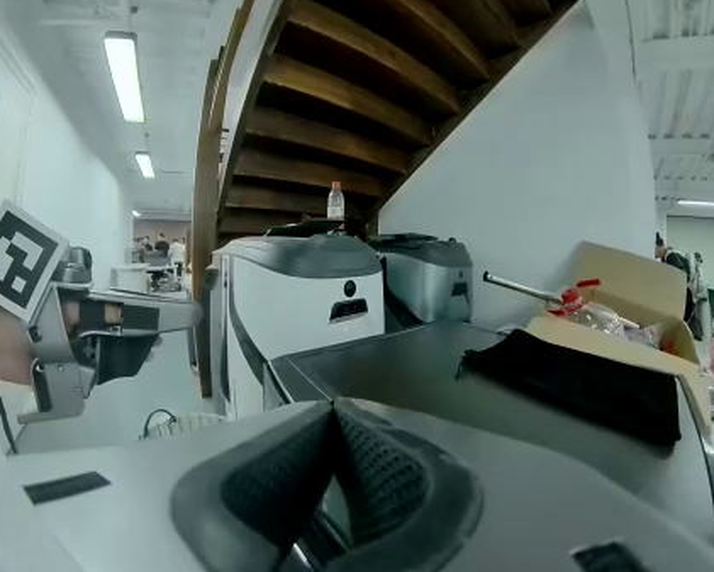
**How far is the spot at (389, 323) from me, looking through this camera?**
roughly 119.3 centimeters

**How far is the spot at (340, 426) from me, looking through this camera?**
roughly 9.8 centimeters

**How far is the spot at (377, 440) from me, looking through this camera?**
roughly 8.1 centimeters

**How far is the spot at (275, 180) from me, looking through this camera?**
roughly 144.4 centimeters

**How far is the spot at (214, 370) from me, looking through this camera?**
roughly 100.5 centimeters

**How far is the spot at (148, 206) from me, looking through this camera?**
roughly 337.2 centimeters

